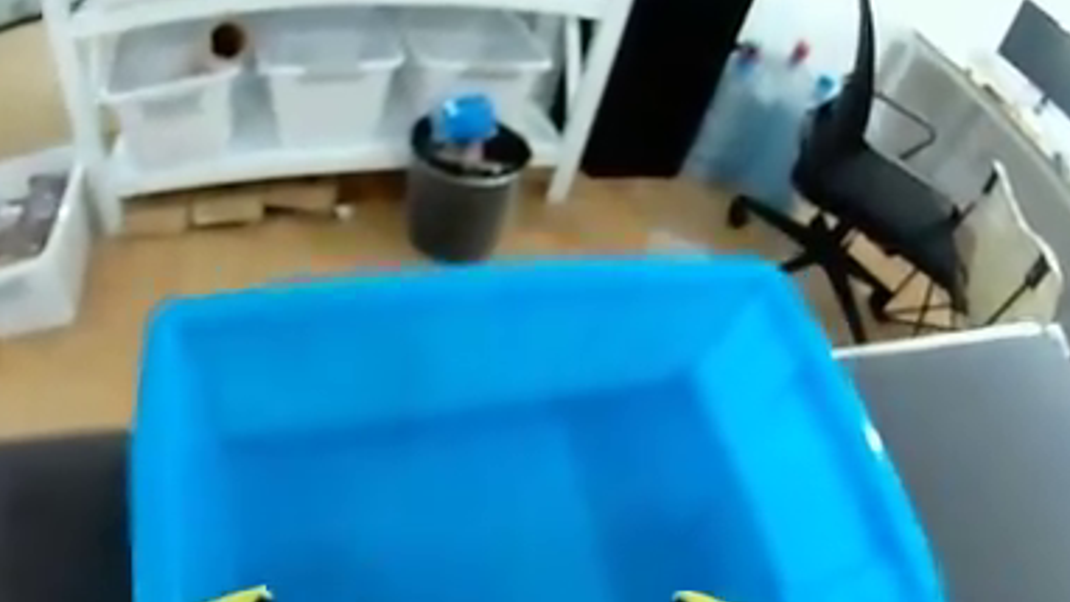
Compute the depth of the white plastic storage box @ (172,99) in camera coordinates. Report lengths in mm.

The estimated depth of the white plastic storage box @ (172,99) from the camera is 993 mm.

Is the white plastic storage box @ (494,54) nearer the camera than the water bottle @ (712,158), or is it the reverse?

Of the white plastic storage box @ (494,54) and the water bottle @ (712,158), the camera is closer to the white plastic storage box.

